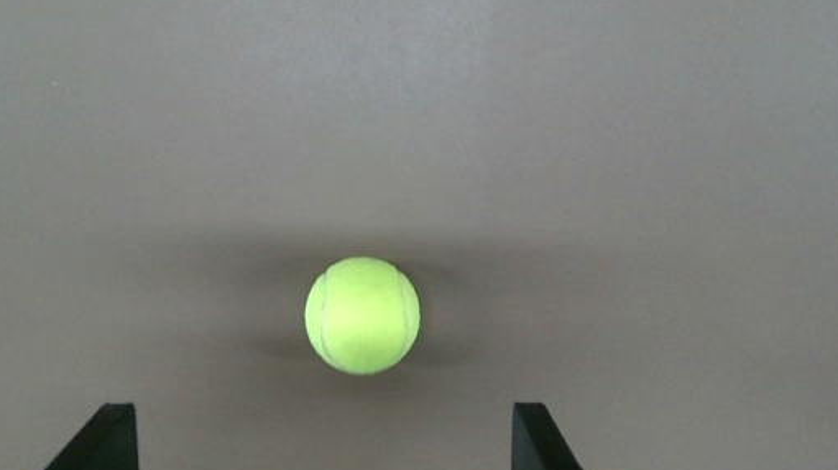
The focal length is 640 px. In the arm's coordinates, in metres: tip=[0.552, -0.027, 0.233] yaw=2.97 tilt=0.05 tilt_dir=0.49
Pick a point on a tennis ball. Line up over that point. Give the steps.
Tennis ball: pixel (363, 306)
Going straight down, the gripper lands at: (364, 229)
Gap right in the image ~ 0.001 m
Gap up in the image ~ -0.031 m
Image right, in the arm's axes = (cos(yaw), sin(yaw)) = (cos(2.97), sin(2.97)) = (-0.985, 0.171)
Image up, in the arm's axes = (-sin(yaw), cos(yaw)) = (-0.171, -0.985)
Move = gap right * image right + gap up * image up = 0.001 * (-0.985, 0.171) + (-0.031) * (-0.171, -0.985) = (0.004, 0.031) m
New position = tip + move = (0.552, -0.027) + (0.004, 0.031) = (0.556, 0.004) m
Distance to move = sqrt(0.004**2 + 0.031**2) = 0.031 m
Lined up to begin with (within 0.02 m)? 0.031 >= 0.02, so no
